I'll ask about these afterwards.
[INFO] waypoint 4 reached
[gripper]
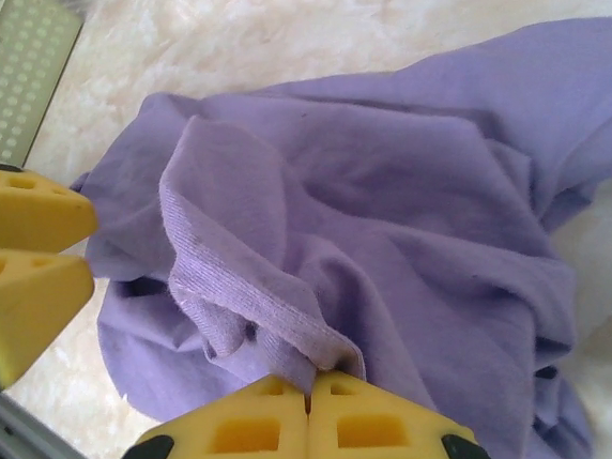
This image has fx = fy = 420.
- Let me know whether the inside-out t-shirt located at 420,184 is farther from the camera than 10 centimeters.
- Yes.
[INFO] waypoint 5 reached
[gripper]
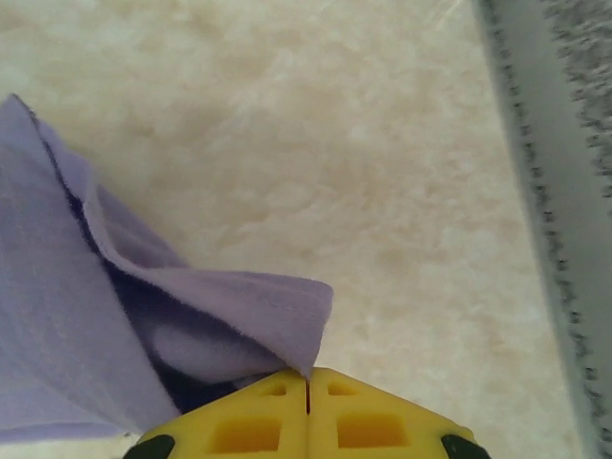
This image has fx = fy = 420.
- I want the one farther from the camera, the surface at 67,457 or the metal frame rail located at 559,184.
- The metal frame rail located at 559,184.
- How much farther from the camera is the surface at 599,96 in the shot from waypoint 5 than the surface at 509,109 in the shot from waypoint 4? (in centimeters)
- 26.3 centimeters.
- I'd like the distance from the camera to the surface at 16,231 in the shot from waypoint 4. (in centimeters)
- Around 16.6 centimeters.
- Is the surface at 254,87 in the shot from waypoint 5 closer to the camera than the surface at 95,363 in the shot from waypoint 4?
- No.
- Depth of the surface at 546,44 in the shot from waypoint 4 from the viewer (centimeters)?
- Around 19.3 centimeters.
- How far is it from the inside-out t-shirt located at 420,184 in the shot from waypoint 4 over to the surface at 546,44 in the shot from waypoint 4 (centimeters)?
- Around 9.1 centimeters.
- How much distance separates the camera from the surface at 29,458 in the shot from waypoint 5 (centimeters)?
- Around 25.6 centimeters.
